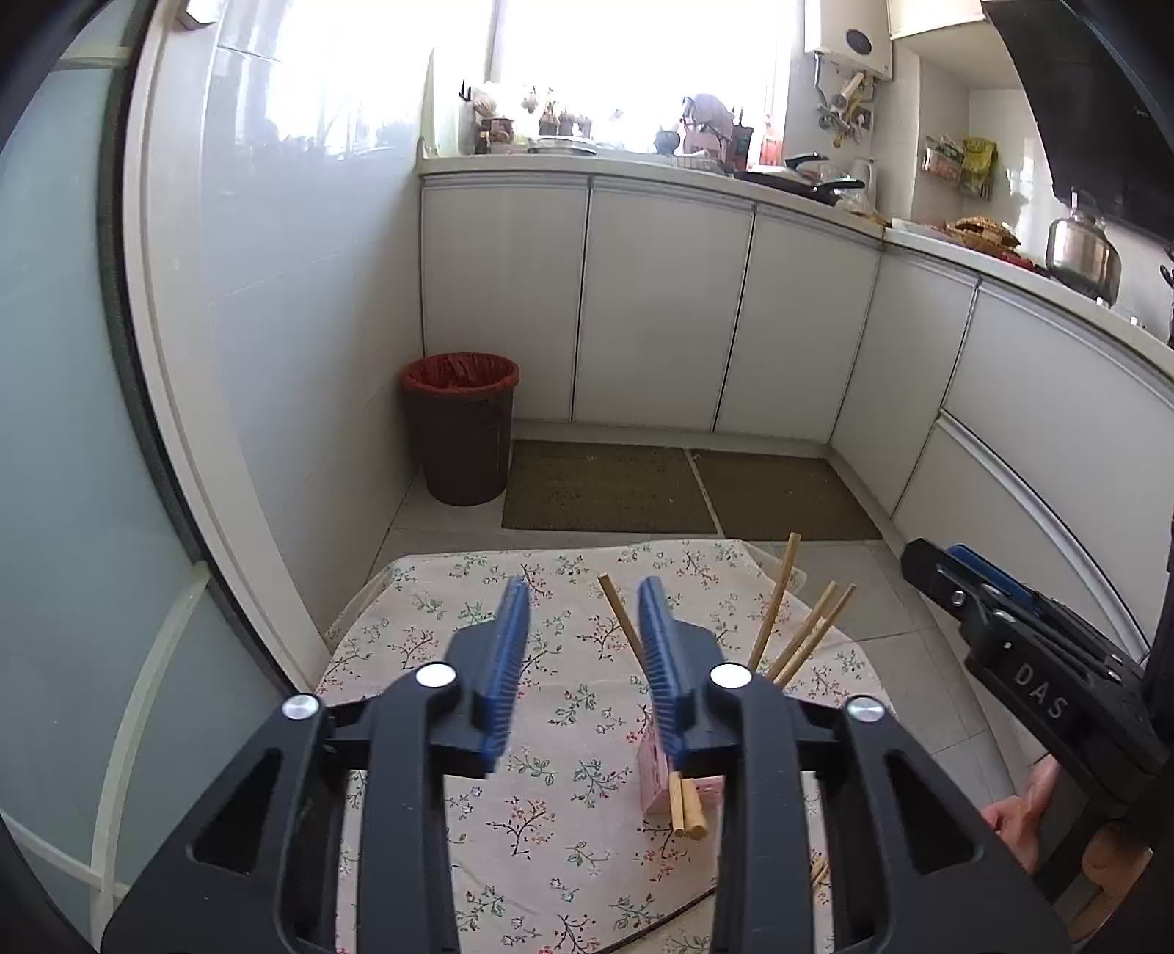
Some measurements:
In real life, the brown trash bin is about 0.37 m long.
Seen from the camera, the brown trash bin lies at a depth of 0.85 m.
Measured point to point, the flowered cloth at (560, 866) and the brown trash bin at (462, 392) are 0.79 m apart.
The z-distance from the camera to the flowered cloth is 0.26 m.
